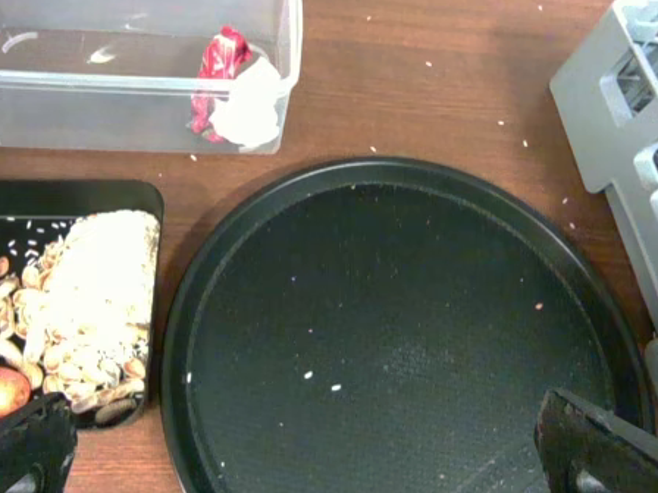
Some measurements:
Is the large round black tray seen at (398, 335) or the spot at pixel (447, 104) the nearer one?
The large round black tray seen at (398, 335).
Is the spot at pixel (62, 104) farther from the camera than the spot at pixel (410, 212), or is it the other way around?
The spot at pixel (410, 212).
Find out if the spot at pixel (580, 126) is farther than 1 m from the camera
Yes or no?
No.
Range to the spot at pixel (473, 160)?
0.473 m.
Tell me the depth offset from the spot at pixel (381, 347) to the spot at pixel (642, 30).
0.105 m.
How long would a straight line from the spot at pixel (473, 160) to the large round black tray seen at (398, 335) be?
0.202 m.
